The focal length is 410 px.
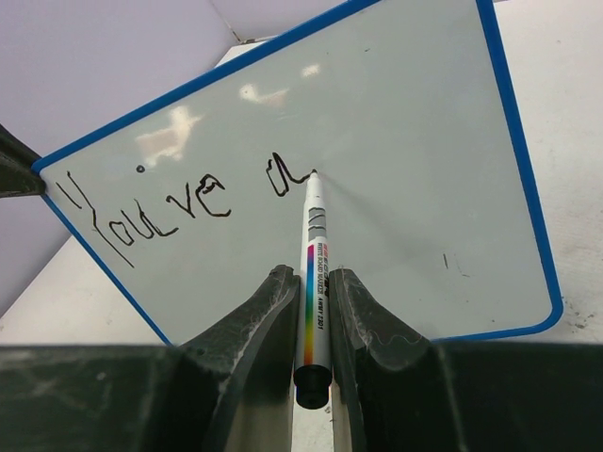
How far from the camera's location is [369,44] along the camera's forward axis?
0.183 m

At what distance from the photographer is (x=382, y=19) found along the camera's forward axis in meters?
0.177

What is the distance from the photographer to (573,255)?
271 mm

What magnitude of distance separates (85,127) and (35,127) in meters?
0.077

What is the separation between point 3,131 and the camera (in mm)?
287

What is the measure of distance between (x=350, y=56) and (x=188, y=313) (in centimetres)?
22.6

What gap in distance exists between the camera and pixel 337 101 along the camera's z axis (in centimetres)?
20.1

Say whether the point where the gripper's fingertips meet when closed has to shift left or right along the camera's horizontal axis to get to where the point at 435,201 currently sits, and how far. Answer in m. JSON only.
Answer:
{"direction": "right", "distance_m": 0.066}

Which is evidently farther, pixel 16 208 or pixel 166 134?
pixel 16 208

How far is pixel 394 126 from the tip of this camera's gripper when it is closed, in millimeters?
92

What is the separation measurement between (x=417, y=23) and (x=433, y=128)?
0.155 feet

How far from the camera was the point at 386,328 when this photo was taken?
0.282 ft

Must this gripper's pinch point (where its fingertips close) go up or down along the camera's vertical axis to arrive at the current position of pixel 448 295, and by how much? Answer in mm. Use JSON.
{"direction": "down", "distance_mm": 24}

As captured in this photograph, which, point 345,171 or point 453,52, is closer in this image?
point 453,52

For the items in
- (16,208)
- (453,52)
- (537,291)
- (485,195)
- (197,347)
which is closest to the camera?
(197,347)

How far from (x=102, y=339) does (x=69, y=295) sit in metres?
0.152

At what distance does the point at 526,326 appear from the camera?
23.7cm

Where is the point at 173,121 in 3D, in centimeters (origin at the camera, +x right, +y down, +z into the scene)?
(-7.2, -5.9, 23.5)

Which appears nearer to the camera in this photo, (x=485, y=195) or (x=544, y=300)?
(x=485, y=195)

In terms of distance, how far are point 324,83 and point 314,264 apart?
101 millimetres

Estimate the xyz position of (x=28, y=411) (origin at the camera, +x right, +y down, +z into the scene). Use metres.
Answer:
(-0.019, 0.013, 0.030)

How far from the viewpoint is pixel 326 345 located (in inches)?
4.30

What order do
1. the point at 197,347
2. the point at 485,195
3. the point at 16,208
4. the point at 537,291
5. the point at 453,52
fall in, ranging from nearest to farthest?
the point at 197,347 < the point at 453,52 < the point at 485,195 < the point at 537,291 < the point at 16,208

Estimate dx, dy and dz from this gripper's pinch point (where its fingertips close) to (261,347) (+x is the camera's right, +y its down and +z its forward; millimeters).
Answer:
(-12, 4, -74)

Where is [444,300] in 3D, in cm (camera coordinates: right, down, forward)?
(8.7, 4.6, 24.6)

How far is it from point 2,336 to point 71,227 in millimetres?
482

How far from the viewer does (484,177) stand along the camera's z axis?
19.7 cm
